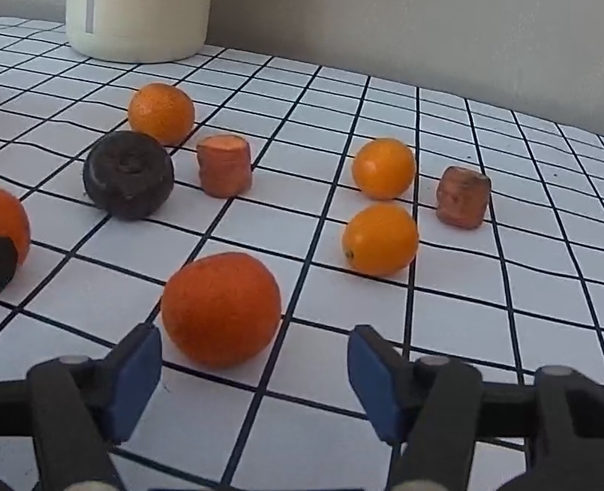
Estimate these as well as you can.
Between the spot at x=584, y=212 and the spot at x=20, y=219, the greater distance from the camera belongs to the spot at x=584, y=212.
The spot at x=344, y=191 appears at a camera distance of 0.31 m.
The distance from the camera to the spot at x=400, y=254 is 0.23 m.
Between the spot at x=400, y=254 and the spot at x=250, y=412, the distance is 0.10 m.
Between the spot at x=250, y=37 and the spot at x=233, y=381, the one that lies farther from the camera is the spot at x=250, y=37.
